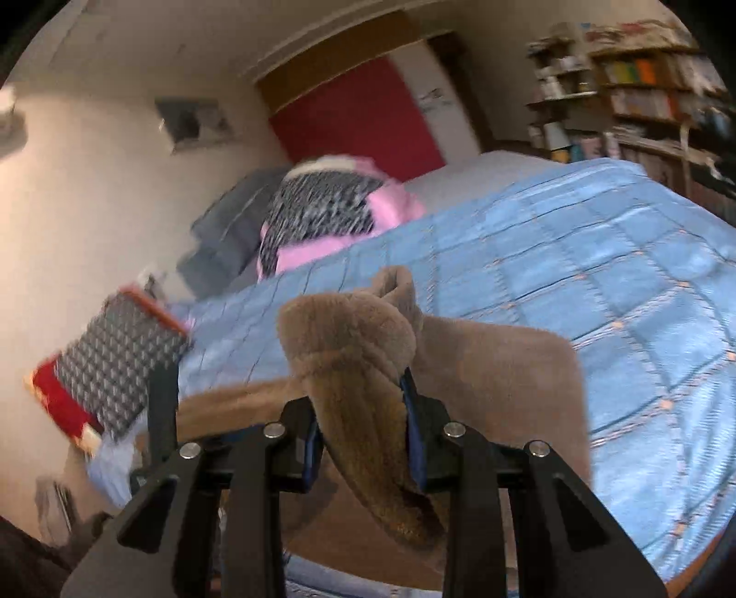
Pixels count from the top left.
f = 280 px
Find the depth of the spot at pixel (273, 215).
Approx. 161.0 centimeters.
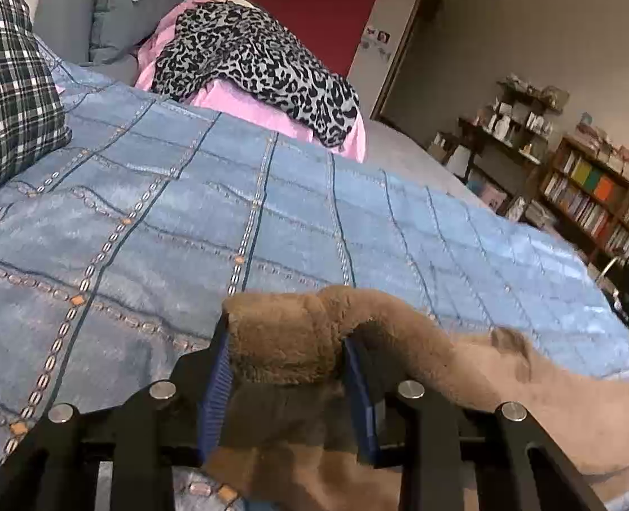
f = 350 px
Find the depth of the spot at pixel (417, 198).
Approx. 77.0 centimeters.
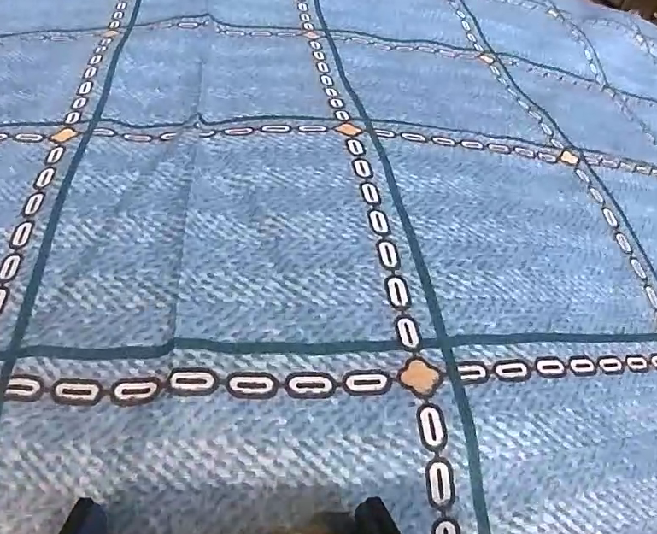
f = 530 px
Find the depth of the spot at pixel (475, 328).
Approx. 16.7 centimeters.
